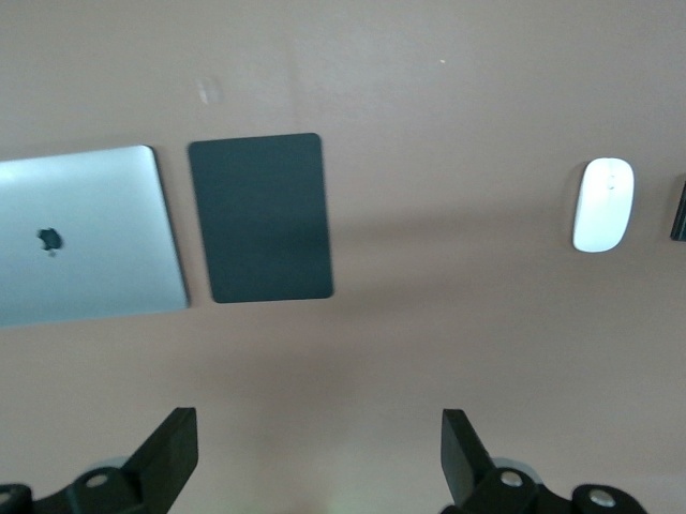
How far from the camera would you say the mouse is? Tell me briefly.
The mouse appears at a camera distance of 48.3 cm.

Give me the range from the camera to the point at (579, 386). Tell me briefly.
The distance between the lens and the point at (579, 386) is 57.2 cm.

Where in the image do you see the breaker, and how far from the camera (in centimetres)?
This photo doesn't show any breaker.

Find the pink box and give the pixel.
I don't see any pink box in this image.

